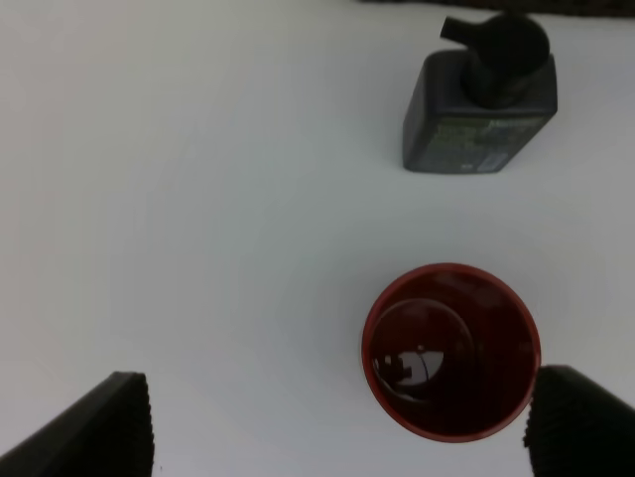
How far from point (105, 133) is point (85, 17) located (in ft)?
0.286

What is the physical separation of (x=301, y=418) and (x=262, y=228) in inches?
4.71

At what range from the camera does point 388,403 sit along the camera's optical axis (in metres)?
0.285

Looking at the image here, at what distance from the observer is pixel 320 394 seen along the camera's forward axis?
365 millimetres

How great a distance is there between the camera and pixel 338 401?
0.364 metres

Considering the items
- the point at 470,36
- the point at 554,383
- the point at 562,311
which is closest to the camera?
the point at 554,383

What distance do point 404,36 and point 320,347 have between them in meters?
0.218

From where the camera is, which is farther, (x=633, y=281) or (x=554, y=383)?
(x=633, y=281)

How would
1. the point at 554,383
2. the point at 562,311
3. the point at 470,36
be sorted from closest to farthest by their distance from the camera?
the point at 554,383, the point at 470,36, the point at 562,311

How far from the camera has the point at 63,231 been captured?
15.16 inches

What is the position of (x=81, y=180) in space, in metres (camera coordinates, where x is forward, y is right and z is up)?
(0.392, -0.151, 0.036)

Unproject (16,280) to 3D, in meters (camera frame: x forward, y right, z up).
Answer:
(0.378, -0.186, -0.028)

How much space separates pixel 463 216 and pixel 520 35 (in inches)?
5.50

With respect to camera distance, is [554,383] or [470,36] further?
[470,36]

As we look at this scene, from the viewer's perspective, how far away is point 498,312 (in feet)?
1.030

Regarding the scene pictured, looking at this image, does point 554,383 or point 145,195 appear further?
point 145,195

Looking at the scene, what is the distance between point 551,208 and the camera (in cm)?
39.0

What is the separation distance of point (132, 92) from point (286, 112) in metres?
0.104

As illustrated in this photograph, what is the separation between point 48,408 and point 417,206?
0.844ft

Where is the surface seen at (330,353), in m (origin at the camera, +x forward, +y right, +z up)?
(0.370, 0.009, -0.072)

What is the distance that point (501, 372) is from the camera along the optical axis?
31.9 centimetres

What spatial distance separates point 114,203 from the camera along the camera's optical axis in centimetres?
38.9

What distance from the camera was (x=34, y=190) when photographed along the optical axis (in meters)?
0.391
